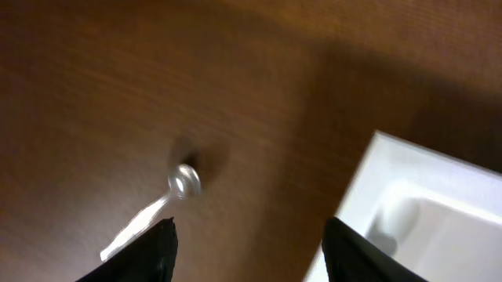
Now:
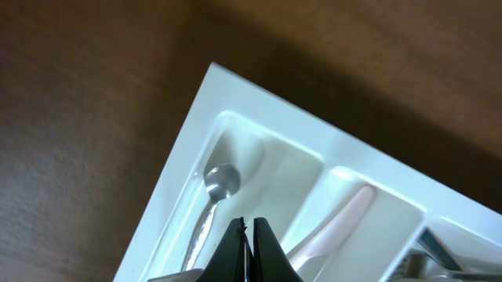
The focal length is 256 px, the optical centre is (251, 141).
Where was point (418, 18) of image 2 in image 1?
out of view
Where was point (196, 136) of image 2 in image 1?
[360, 215]
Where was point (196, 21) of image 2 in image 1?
[329, 73]
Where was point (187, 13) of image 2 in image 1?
[319, 67]
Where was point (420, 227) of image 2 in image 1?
out of view
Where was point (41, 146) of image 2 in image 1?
[178, 212]
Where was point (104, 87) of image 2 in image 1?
[235, 153]
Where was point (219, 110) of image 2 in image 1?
[388, 185]
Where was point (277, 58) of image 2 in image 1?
[430, 101]
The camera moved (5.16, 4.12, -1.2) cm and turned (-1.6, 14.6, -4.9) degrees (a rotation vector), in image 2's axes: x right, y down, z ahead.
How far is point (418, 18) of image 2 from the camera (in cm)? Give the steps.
Match in image 1: out of view, so can't triangulate
Estimated depth ≈ 19.2 cm
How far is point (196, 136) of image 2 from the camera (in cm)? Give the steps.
Match in image 1: (360, 215)
Lens distortion: small
Without the rotation = (360, 215) rotated by (1.6, -14.6, 4.9) degrees = (283, 208)
Disparity in x = 283 - 196 = 87 px
Pixels from centre = 283 - 251 = 32 px
Depth = (focal length × move right - pixels from centre × move ahead) / disparity = (256 × 5.16 - 32 × (-1.2)) / 87 = (1320.96 - (-38.4)) / 87 = 1359.36 / 87 = 15.6 cm
